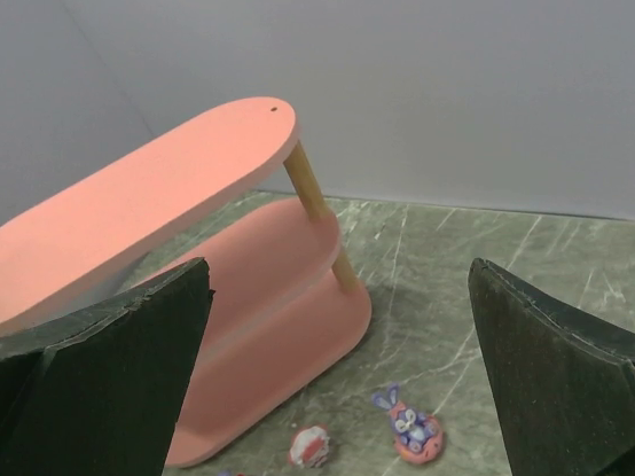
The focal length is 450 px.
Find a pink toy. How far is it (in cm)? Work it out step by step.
Position in the image: (418, 432)
Opposite edges: (392, 385), (430, 460)
Size in the image = sqrt((430 - 392)^2 + (460 - 385)^2) = 84 px
Real size: about 9.6 cm
Distance = focal length * real size / size in the image = 450 * 9.6 / 84 = 51.4 cm
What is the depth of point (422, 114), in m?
0.73
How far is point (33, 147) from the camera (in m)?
0.80
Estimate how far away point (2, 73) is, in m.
0.75
